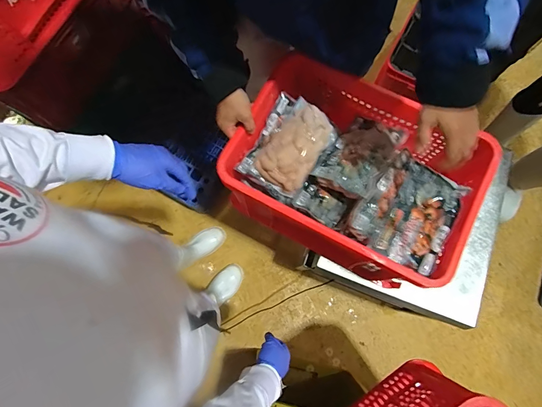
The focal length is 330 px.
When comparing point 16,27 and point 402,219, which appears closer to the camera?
point 402,219

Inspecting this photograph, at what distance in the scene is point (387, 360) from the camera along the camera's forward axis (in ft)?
4.058

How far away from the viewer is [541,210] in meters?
1.373

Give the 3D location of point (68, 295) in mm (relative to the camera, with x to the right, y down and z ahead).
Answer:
(-125, 56, 203)

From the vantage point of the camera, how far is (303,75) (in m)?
0.773

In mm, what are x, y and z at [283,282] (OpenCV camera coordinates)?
(52, 318, 1335)

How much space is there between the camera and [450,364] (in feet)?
4.083

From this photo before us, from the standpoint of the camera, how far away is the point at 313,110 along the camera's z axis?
75.5 centimetres

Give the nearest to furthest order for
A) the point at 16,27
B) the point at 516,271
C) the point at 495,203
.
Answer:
1. the point at 16,27
2. the point at 495,203
3. the point at 516,271

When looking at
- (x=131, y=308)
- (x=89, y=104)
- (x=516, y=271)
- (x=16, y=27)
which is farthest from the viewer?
(x=516, y=271)

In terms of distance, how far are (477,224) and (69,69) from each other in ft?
4.076

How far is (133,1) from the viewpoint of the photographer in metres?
1.047

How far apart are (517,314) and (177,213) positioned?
1421 mm

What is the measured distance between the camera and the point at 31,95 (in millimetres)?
939

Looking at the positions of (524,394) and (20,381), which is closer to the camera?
(20,381)

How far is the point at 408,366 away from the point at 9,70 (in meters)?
1.201

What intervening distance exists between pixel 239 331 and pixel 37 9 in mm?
1178

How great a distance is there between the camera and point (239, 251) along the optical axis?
54.63 inches

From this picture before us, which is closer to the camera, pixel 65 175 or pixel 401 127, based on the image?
pixel 65 175

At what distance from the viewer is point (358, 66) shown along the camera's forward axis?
2.236ft

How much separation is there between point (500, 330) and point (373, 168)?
3.459ft

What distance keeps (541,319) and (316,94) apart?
4.127 ft

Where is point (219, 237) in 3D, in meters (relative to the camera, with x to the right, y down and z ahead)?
(-0.207, 0.138, 1.329)
